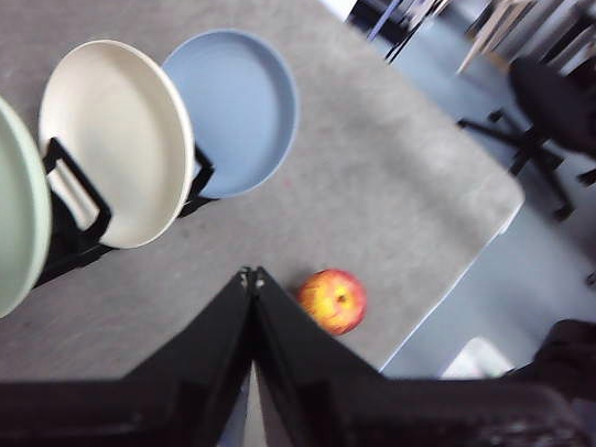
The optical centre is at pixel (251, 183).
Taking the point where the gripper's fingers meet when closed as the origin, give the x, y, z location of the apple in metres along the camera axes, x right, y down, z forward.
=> (0.090, 0.097, 0.419)
